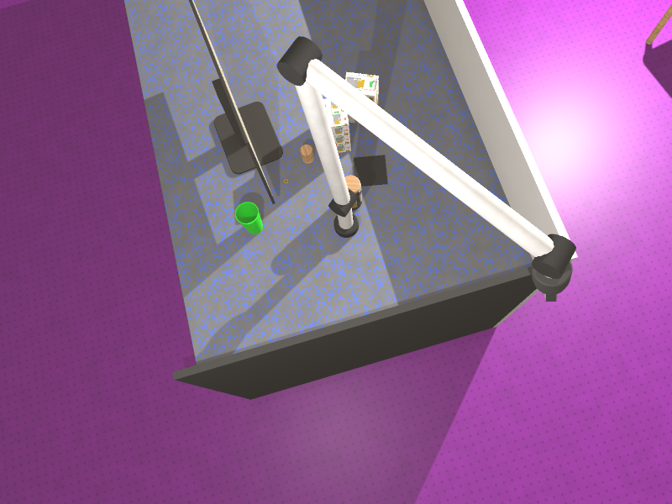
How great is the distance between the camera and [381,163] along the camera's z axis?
1684 millimetres

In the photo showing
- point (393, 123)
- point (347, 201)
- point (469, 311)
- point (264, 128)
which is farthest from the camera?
point (264, 128)

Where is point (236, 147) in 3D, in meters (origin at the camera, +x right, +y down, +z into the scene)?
(-0.310, -0.325, 1.727)

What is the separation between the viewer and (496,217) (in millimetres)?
960

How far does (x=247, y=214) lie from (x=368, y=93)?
49.0 centimetres

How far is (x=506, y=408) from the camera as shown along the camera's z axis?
210.8 cm

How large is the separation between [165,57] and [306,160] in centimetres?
63.3

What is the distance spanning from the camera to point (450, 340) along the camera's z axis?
2200 millimetres

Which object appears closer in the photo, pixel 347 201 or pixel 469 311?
pixel 347 201

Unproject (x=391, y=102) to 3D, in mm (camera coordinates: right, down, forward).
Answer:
(176, -470, 1750)

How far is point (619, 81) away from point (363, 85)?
1.536m

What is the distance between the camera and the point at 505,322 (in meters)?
2.207

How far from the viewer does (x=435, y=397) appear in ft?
7.011

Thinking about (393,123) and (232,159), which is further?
(232,159)

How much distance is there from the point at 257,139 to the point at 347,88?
84.3cm

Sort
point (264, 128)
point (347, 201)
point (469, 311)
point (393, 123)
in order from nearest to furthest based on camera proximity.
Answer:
1. point (393, 123)
2. point (347, 201)
3. point (469, 311)
4. point (264, 128)

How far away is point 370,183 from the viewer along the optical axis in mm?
1666

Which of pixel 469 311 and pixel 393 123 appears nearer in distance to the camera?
pixel 393 123

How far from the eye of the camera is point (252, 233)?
5.385 ft

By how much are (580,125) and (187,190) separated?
174.4 centimetres

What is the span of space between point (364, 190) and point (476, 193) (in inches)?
28.89

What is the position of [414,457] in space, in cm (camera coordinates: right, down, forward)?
(29.4, 76.8, 207.6)

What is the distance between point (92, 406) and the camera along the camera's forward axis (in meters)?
2.214
